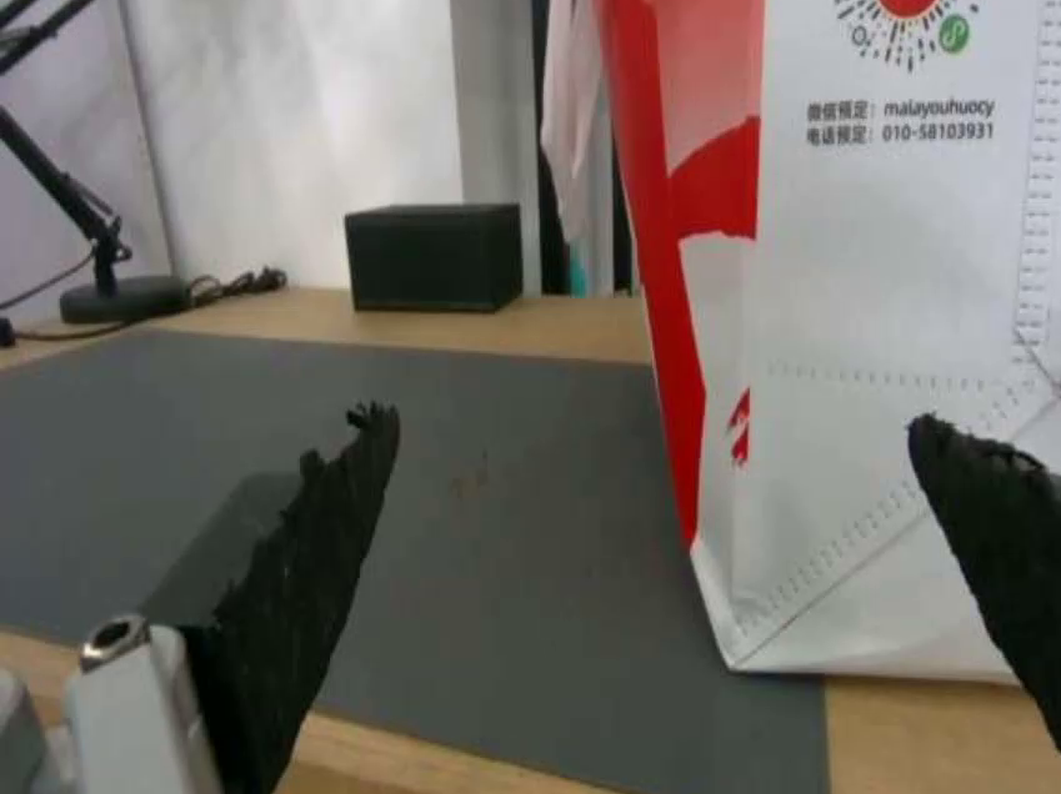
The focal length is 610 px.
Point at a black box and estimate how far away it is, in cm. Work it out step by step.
Pixel: (419, 257)
Edges: (349, 260), (521, 257)
Apparent size = √((521 - 349)² + (260 - 257)²) = 172 px
True size ≈ 22.5 cm
Depth = focal length × true size / apparent size = 610 × 22.5 / 172 = 79.8 cm
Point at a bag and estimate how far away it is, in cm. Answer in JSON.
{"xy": [914, 192], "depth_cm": 20.9}
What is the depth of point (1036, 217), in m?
0.203
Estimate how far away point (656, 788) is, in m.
0.227
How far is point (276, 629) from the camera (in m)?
0.084
